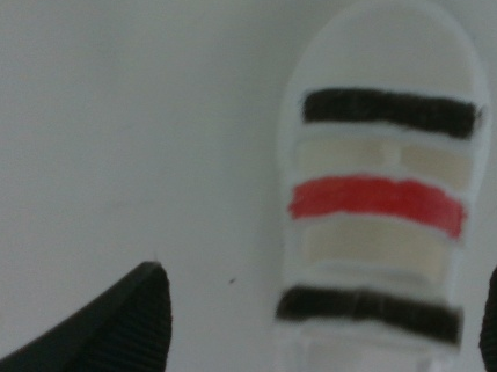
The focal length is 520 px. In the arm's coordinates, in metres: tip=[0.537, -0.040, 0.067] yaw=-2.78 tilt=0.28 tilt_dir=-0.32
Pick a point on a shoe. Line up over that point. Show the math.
Shoe: at (381, 197)
Going straight down, the gripper lands at: (325, 302)
Error right in the picture ≈ 0.012 m
Error up in the picture ≈ 0.022 m
Picture right, in the arm's axes = (cos(yaw), sin(yaw)) = (cos(-2.78), sin(-2.78)) = (-0.935, -0.354)
Picture up, in the arm's axes = (-sin(yaw), cos(yaw)) = (0.354, -0.935)
Move = error right × picture right + error up × picture up = 0.012 × (-0.935, -0.354) + 0.022 × (0.354, -0.935) = (-0.003, -0.025) m
New position = tip + move = (0.537, -0.040) + (-0.003, -0.025) = (0.534, -0.065) m
Length of the move = √((-0.003)² + (-0.025)²) = 0.025 m
Lined up before moving (within 0.02 m)? 0.025 ≥ 0.02, so no
